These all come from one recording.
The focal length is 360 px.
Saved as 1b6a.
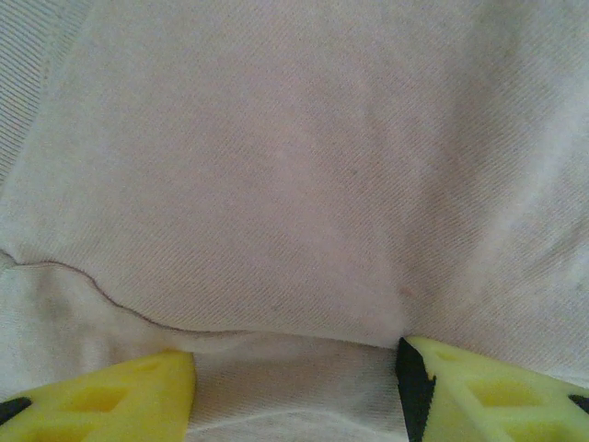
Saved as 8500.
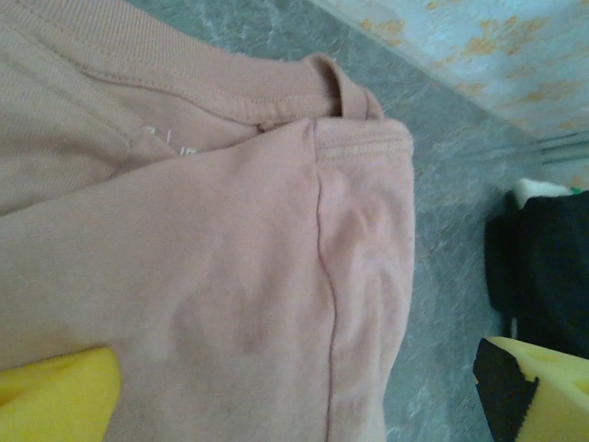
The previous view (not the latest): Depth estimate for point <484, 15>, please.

6.7cm

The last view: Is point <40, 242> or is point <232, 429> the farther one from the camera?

point <232, 429>

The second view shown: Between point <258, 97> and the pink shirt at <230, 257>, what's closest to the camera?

the pink shirt at <230, 257>

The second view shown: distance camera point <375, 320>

16.3cm

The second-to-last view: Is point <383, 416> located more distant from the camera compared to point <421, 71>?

yes

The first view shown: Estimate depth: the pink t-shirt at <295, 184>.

8.0cm

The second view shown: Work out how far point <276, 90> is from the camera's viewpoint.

15.0cm

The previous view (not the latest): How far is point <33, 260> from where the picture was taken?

8.8cm

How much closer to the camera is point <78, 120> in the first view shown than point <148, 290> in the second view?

2.2cm

